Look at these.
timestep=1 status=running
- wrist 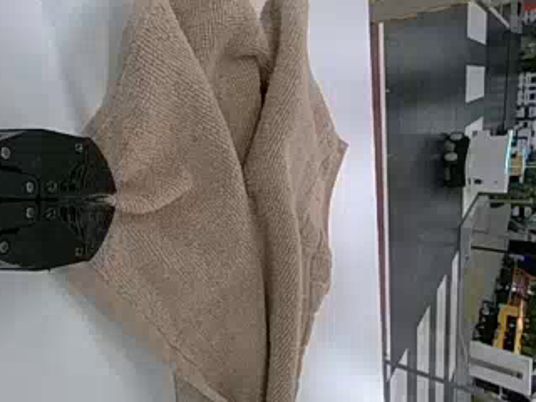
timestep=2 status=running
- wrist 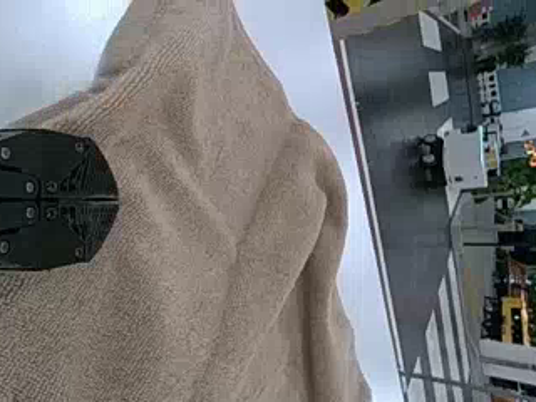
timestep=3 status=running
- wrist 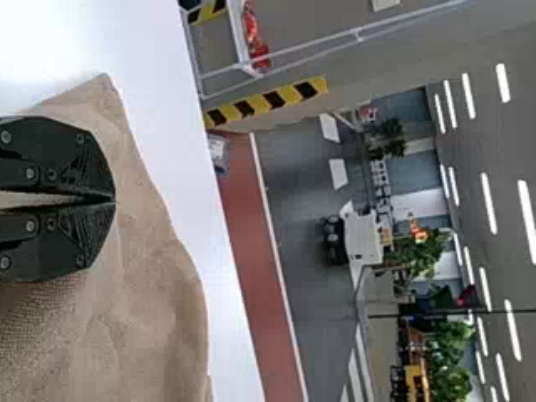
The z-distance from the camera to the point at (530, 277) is 19.8 ft.
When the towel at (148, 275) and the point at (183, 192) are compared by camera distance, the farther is the point at (183, 192).
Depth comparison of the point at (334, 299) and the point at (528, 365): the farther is the point at (528, 365).
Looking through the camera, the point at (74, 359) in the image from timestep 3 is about 0.9 ft away.
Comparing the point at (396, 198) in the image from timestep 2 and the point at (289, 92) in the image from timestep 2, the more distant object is the point at (396, 198) in the image from timestep 2.
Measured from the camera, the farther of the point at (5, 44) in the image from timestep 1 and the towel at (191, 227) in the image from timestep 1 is the towel at (191, 227) in the image from timestep 1.
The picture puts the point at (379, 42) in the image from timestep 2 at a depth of 11.9 ft.
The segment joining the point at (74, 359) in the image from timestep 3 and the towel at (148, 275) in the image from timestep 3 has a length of 0.4 ft.
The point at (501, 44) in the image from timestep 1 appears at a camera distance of 27.6 ft.
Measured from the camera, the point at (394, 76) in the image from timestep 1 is 10.2 ft away.
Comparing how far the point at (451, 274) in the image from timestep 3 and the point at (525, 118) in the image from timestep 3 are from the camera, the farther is the point at (451, 274) in the image from timestep 3.
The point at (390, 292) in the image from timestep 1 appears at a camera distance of 11.1 ft.
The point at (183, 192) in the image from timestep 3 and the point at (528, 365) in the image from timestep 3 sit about 27.6 ft from each other.
